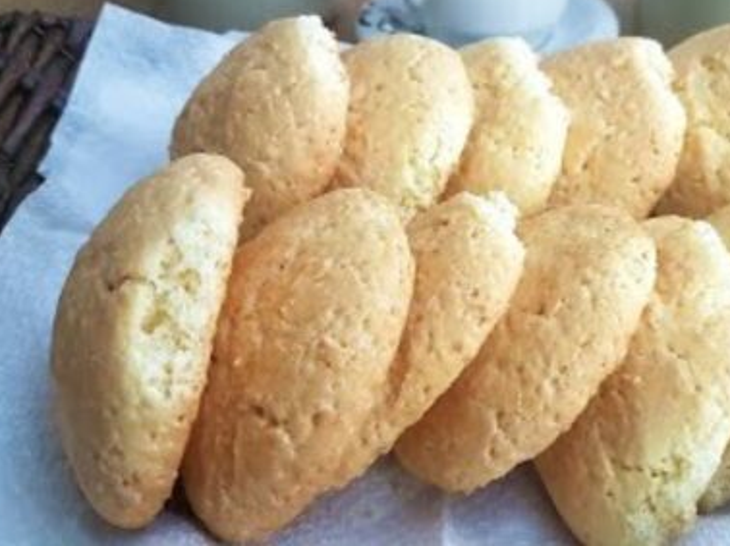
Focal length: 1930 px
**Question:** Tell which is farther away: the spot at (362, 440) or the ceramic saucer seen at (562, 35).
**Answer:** The ceramic saucer seen at (562, 35)

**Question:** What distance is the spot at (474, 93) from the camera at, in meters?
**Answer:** Approx. 0.705 meters

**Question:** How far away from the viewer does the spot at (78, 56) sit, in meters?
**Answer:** Approx. 0.828 meters

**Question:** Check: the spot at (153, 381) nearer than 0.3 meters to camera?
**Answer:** Nope

